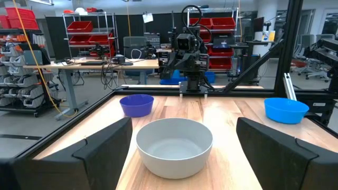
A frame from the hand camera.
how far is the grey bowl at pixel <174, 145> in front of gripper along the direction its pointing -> about 24.7 centimetres
